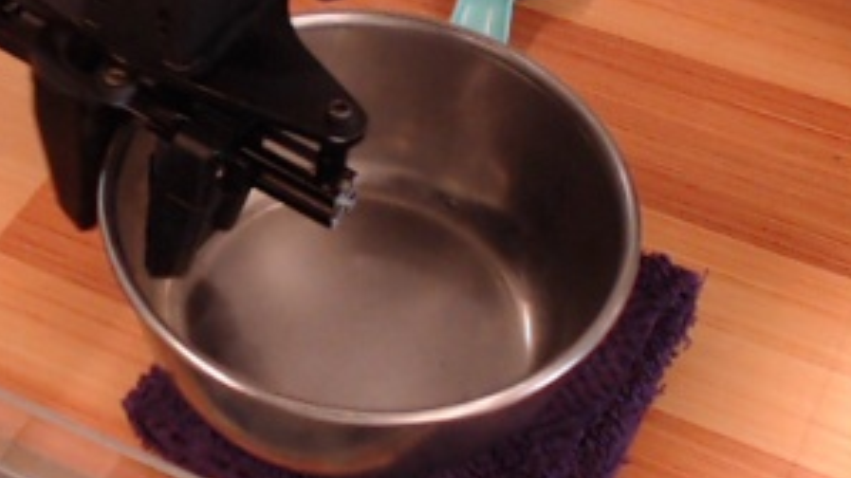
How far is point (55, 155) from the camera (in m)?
0.406
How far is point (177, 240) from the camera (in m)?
0.398
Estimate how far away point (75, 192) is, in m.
0.413
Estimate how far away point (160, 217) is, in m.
0.396
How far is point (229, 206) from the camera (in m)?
0.418
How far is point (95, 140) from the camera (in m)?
0.409
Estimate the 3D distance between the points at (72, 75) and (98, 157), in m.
0.031
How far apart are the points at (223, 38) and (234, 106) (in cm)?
1.9
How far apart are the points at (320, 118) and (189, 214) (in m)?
0.044
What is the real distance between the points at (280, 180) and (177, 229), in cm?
3.1
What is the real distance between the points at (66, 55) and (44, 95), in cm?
1.1
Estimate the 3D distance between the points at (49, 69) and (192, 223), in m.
0.047
